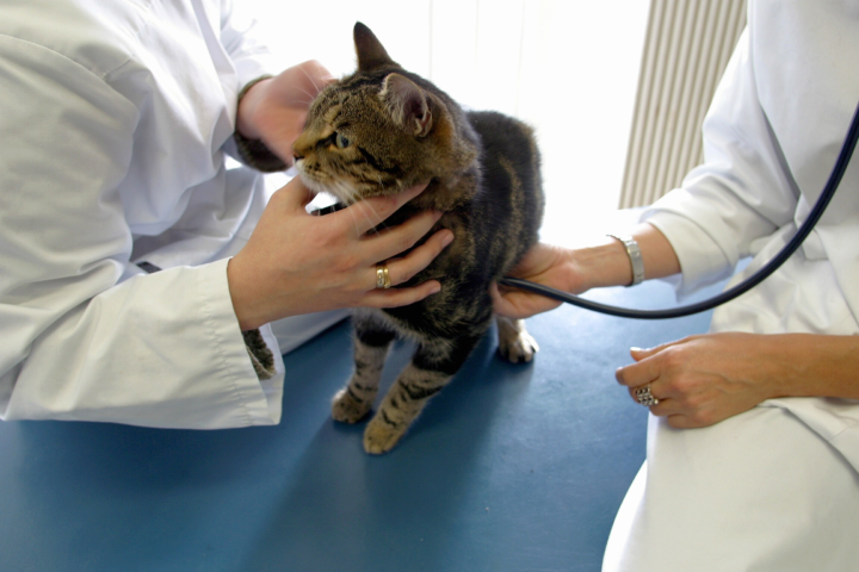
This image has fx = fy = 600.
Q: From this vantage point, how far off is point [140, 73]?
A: about 464 millimetres
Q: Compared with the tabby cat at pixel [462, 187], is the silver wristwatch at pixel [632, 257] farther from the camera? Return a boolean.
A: true
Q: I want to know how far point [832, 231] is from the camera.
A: about 505 millimetres
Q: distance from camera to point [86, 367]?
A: about 445 millimetres
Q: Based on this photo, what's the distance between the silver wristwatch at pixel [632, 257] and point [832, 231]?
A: about 182 millimetres
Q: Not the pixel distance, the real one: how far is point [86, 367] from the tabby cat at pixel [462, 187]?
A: about 318 millimetres
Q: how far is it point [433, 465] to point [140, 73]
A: about 415 millimetres
